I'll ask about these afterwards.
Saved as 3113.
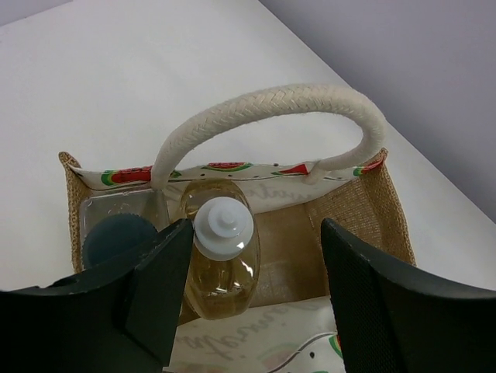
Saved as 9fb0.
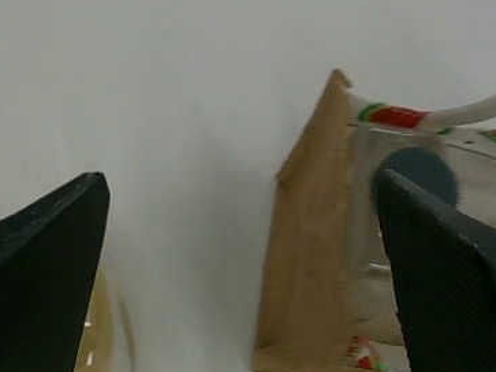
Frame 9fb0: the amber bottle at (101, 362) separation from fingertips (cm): 13.3
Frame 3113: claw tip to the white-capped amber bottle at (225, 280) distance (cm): 4.2
